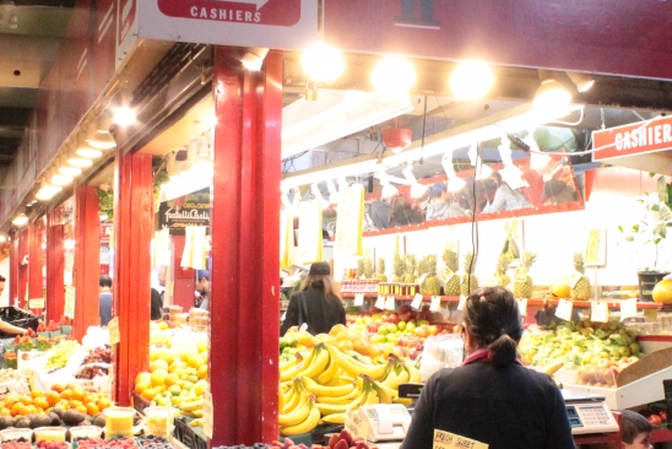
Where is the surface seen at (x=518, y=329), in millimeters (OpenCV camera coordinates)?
(768, 442, 3700)

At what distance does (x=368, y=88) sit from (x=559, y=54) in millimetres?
942

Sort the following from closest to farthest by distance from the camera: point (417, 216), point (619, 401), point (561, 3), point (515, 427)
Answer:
point (515, 427), point (561, 3), point (619, 401), point (417, 216)

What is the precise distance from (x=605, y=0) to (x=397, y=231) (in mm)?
7728

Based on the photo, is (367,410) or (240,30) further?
(367,410)

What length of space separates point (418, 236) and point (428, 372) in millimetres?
5347

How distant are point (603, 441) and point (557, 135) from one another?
6.16 metres

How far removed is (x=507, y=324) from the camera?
363 centimetres

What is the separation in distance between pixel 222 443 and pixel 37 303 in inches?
622

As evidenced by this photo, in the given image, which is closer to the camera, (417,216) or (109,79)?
(109,79)

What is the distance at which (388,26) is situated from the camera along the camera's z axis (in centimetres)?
399

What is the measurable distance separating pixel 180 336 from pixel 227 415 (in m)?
4.57

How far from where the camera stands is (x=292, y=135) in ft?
21.6

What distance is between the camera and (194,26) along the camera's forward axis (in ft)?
11.8

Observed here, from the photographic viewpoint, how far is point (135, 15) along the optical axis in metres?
3.58

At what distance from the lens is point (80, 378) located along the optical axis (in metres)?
7.78

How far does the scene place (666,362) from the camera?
6.74 m

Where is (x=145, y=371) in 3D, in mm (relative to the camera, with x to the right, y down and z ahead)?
(-1529, 1180, 7133)

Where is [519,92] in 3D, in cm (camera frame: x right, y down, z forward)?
(97, -69, 468)

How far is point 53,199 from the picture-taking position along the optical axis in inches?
522

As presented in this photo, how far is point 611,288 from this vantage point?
8377 mm

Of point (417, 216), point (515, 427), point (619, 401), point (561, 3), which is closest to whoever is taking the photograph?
point (515, 427)

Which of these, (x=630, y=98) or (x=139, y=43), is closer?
(x=139, y=43)
